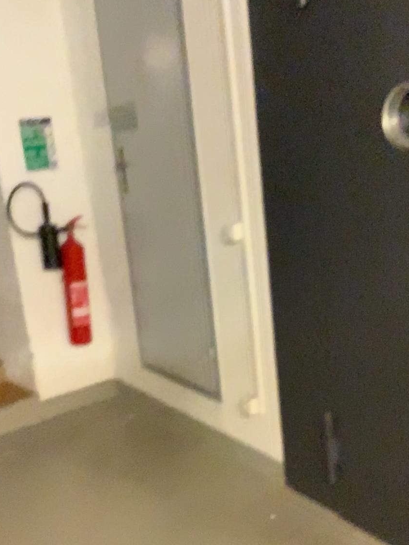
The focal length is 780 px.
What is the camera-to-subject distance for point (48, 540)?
10.3ft

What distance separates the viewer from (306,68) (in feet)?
9.19

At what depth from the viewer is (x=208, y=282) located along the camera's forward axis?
142 inches

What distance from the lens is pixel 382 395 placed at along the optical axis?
2.73 m

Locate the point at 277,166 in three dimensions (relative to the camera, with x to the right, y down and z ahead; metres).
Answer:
(0.28, -0.41, 3.04)

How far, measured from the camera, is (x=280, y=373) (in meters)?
3.28

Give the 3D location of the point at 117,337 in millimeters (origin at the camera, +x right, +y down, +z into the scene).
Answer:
(-497, 372, 4487)

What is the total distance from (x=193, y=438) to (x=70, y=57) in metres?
2.22

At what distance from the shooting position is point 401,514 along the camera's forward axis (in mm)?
2756

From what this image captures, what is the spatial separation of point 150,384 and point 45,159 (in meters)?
1.39

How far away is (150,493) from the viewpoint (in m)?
3.50

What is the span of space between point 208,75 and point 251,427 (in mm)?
1580

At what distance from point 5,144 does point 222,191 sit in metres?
1.58

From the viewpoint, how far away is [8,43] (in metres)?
4.31

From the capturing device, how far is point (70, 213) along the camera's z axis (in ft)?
15.2

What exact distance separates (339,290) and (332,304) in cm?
7

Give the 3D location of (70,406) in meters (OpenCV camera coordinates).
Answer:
(-0.78, 0.78, 4.54)
